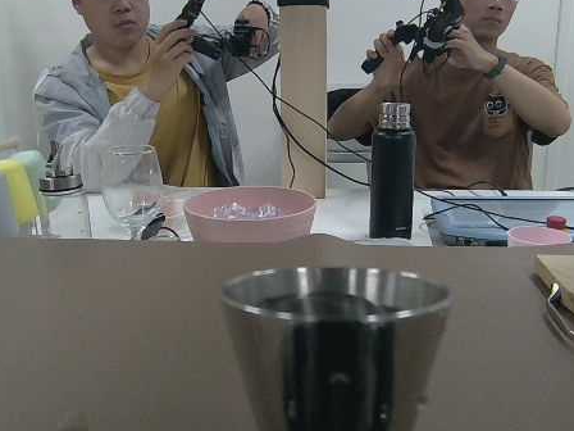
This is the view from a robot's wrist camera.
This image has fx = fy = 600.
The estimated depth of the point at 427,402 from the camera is 37.9 centimetres.
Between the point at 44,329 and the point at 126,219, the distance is 28.6 centimetres.
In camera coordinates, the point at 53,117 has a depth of 128.3 centimetres.
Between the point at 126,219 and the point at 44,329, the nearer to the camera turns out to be the point at 44,329.
